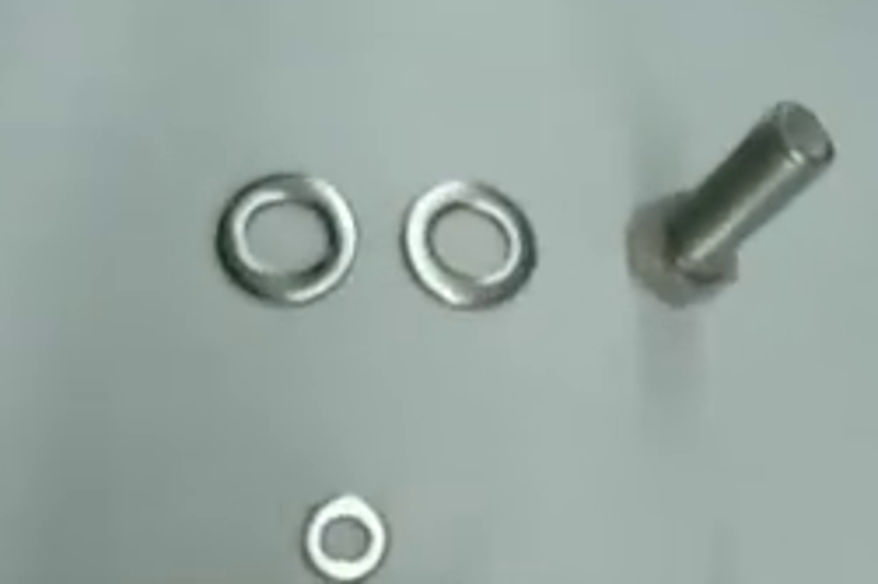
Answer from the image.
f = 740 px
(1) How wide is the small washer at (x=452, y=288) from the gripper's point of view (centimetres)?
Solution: 3.5 centimetres
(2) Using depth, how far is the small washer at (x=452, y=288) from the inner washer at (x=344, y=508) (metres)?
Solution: 0.061 metres
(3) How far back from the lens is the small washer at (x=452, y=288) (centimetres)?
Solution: 18.6 centimetres
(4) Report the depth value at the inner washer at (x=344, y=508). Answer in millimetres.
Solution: 163 millimetres
